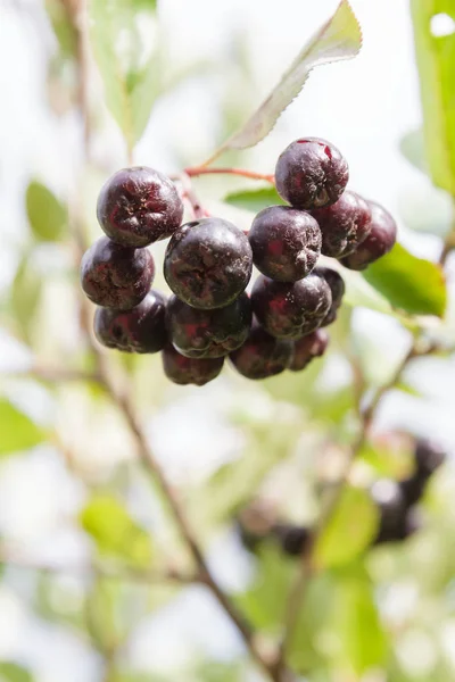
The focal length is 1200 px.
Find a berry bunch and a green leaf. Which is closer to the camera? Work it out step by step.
Berry bunch: at (229, 269), depth ≈ 14.2 cm
Green leaf: at (410, 282), depth ≈ 16.6 cm
Depths: 14.2 < 16.6
Closer: berry bunch
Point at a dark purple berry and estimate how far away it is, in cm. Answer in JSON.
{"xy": [208, 263], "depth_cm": 14.0}
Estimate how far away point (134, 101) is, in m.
0.168
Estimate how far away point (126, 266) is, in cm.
14.8
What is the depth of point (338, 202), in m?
0.151
